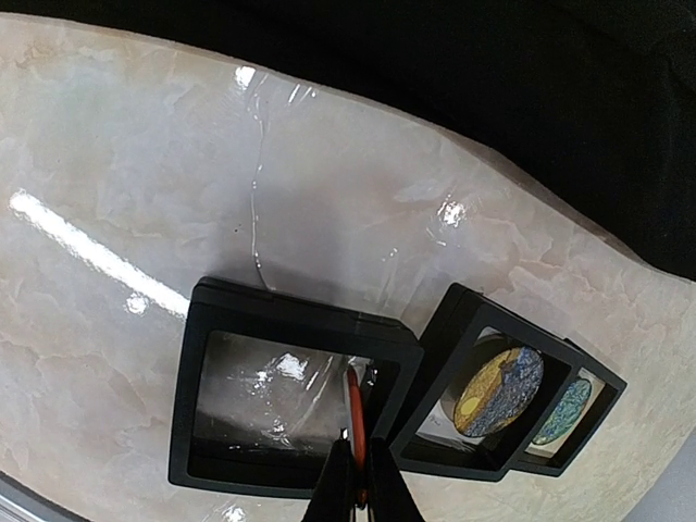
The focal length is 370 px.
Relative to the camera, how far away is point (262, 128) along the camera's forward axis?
3.91 inches

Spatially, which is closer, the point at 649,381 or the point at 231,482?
the point at 231,482

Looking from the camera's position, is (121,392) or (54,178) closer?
(54,178)

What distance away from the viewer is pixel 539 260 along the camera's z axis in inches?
5.26

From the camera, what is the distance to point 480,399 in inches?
4.91

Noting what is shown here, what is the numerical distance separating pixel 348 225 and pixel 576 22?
11.2 cm

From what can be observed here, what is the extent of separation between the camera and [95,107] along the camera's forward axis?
0.085 m

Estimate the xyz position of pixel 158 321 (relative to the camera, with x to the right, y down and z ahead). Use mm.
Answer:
(-61, 19, 105)

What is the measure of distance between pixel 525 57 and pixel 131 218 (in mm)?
133

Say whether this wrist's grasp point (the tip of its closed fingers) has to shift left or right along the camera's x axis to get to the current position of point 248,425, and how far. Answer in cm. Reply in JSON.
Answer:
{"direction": "left", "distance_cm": 3.7}

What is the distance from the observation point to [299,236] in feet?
0.360

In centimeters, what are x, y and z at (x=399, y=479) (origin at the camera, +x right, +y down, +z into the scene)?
(1.1, 4.8, 7.1)

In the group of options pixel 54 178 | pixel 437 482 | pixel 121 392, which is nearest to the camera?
pixel 54 178

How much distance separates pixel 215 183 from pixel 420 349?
0.252 ft

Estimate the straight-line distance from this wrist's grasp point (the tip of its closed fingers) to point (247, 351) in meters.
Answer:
0.046

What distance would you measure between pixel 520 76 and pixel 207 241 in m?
0.110

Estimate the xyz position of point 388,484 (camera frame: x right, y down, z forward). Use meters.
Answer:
(0.008, 0.048, 0.069)

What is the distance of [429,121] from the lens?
4.31 inches

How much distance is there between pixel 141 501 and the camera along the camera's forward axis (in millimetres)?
121

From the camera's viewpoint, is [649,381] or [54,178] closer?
[54,178]

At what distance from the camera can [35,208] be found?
3.41 inches

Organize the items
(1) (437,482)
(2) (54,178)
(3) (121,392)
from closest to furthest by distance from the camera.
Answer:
(2) (54,178)
(3) (121,392)
(1) (437,482)

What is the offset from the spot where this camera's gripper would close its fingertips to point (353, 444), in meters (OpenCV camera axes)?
(0.000, -0.008, -0.010)

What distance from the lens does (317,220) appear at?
110 mm

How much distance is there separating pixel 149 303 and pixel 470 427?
12.3cm

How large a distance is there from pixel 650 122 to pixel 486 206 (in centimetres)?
8.9

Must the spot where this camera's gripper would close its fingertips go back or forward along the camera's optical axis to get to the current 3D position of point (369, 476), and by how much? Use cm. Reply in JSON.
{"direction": "back", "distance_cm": 1.9}
